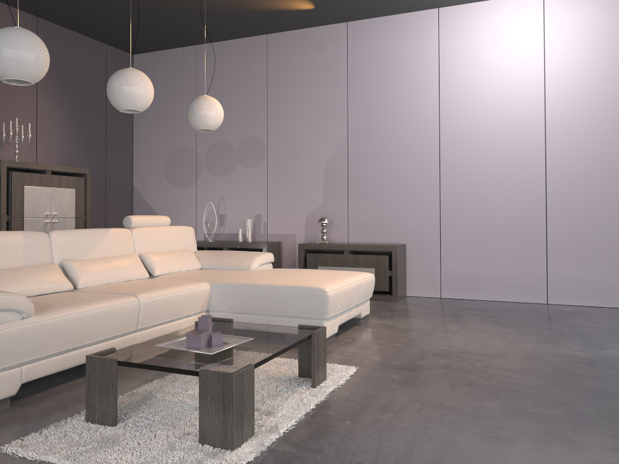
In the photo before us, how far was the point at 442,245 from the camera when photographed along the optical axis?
18.0 feet

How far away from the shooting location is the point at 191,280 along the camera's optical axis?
384cm

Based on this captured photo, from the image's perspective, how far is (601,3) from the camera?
496 centimetres

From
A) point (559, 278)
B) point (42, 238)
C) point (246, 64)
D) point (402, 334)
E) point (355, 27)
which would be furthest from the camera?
point (246, 64)

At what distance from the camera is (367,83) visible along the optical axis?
5839mm

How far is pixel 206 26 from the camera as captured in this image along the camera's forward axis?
6059 mm

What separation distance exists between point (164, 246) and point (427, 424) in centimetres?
276

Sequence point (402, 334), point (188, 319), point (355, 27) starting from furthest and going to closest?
point (355, 27)
point (402, 334)
point (188, 319)

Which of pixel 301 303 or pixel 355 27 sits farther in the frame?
pixel 355 27

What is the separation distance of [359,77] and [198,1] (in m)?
1.85

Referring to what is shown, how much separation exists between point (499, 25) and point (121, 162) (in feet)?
15.6

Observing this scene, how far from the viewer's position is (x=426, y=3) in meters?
5.44

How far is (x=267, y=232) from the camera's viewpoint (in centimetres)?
630

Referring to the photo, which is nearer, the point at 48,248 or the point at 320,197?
the point at 48,248

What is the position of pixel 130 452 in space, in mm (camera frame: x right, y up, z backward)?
(-634, -872, -1892)

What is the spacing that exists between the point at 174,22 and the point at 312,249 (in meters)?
2.95

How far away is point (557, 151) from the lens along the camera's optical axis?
5.09m

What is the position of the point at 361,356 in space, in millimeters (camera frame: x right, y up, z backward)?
(312, -910, -3235)

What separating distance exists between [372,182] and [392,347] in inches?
104

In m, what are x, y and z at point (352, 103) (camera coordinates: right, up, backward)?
(0.47, 1.12, -5.90)

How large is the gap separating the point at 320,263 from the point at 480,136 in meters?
2.07

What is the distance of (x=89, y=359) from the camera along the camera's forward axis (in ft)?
7.13

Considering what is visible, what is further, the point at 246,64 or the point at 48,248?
the point at 246,64
